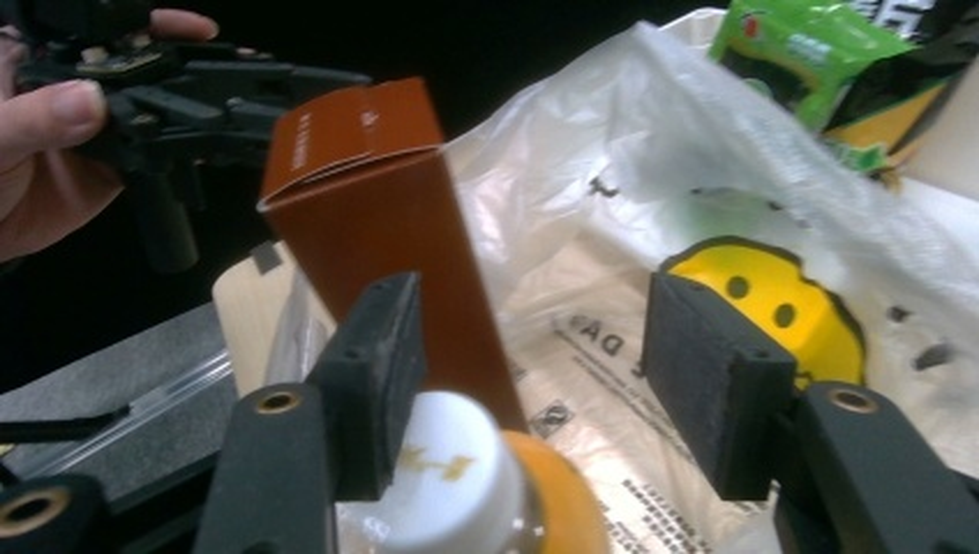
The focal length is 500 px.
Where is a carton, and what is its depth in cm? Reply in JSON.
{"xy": [359, 206], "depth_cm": 12.7}
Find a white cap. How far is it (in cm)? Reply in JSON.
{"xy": [451, 506], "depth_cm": 8.5}
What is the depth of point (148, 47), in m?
0.238
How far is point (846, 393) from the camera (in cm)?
6.6
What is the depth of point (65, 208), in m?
0.239
